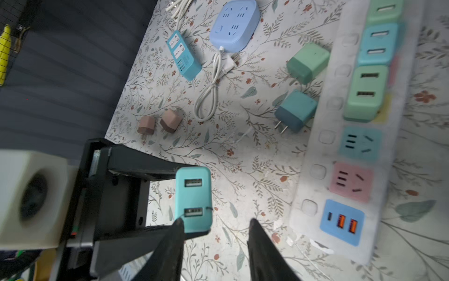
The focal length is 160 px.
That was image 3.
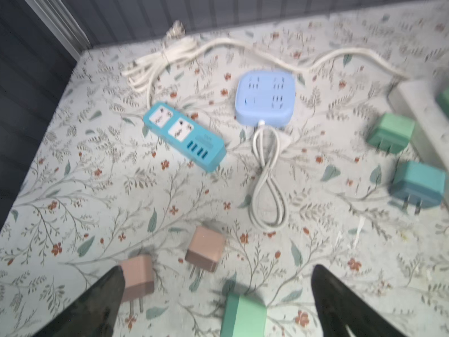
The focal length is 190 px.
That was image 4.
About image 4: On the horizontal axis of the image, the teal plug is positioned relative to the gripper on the right.
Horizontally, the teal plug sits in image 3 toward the right.
